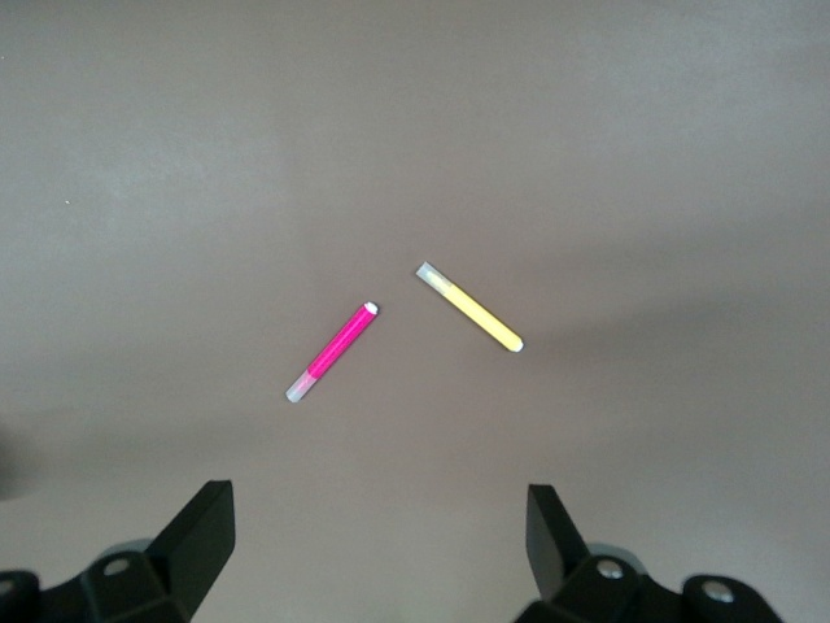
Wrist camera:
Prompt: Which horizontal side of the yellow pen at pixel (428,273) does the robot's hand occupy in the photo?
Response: left

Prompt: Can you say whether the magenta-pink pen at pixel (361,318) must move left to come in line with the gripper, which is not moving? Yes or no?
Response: no

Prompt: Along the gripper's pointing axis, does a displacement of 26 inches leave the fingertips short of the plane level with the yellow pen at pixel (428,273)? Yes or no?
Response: no

